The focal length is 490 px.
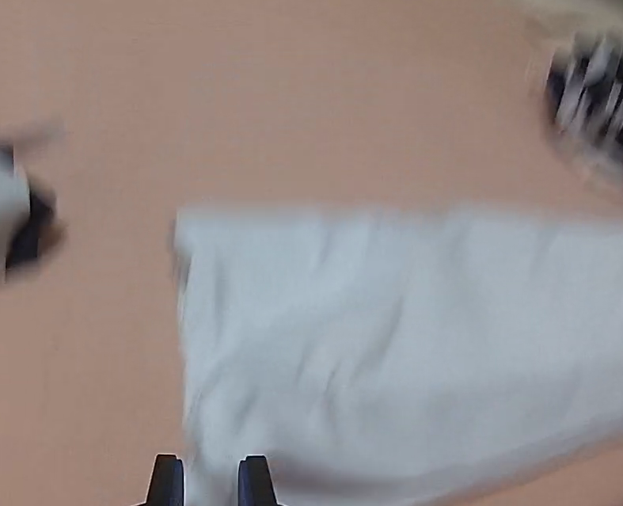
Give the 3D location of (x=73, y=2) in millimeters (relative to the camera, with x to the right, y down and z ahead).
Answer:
(-221, -269, 410)

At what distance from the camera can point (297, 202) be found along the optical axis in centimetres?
28.5

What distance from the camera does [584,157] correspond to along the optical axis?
0.42m

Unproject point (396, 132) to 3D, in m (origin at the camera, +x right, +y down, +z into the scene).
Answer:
(0.067, -0.092, 0.362)

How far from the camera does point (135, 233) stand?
0.24 m

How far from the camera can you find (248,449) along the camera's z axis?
178mm

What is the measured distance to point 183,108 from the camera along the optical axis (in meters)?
0.32

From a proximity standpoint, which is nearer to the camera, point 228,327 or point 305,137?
point 228,327

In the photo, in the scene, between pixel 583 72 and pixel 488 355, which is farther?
pixel 583 72

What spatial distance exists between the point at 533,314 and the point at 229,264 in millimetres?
182

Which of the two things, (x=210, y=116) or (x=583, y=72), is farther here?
(x=583, y=72)

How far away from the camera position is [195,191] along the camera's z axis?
27.1 cm

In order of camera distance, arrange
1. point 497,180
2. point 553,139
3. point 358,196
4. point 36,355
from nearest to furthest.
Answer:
point 36,355 → point 358,196 → point 497,180 → point 553,139

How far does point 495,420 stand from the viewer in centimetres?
22.2

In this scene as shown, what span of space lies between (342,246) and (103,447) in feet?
0.52

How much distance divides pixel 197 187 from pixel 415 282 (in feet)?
0.43

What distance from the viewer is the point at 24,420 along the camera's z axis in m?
0.17

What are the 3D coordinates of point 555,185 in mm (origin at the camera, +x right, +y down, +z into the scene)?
(217, -67, 391)

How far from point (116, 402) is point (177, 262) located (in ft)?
0.26

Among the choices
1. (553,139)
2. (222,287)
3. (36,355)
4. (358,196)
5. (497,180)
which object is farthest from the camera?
(553,139)

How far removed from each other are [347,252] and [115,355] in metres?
0.13

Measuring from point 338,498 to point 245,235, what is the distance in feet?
0.45

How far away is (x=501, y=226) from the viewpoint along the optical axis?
321 mm
